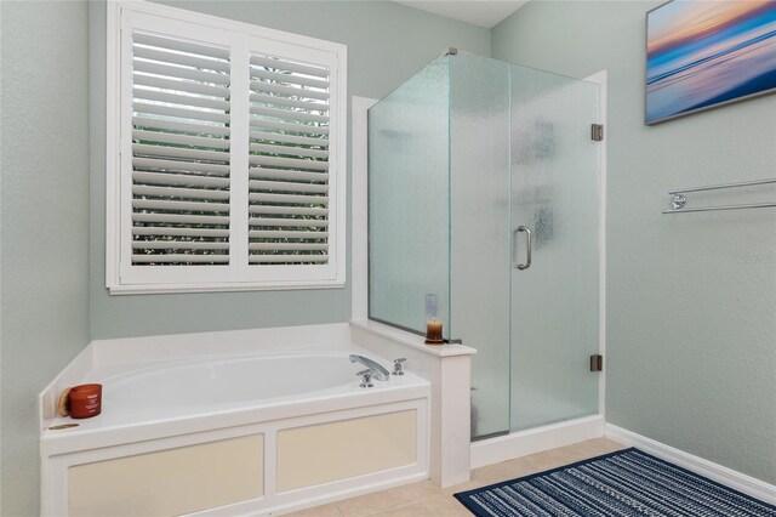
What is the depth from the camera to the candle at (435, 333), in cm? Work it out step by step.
Edges: (434, 319), (434, 343)
Physical size across the line of sight ≈ 11.6 cm
Size in pixels = 343 − 319 = 24 px
Focal length ≈ 460 px
Depth = focal length × physical size / size in pixels = 460 × 11.6 / 24 = 222.3 cm
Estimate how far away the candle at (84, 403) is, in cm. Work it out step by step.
Edges: (85, 383), (85, 419)
Physical size across the line of sight ≈ 12.8 cm
Size in pixels = 419 − 383 = 36 px
Depth = focal length × physical size / size in pixels = 460 × 12.8 / 36 = 163.6 cm
